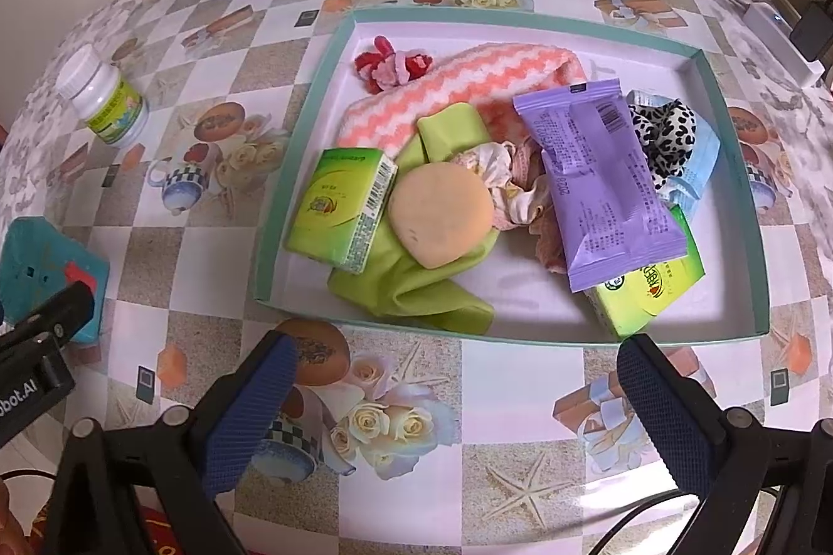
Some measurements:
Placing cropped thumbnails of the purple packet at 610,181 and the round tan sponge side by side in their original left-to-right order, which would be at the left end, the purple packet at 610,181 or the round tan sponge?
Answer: The round tan sponge
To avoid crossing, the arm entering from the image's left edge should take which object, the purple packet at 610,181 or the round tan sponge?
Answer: The round tan sponge
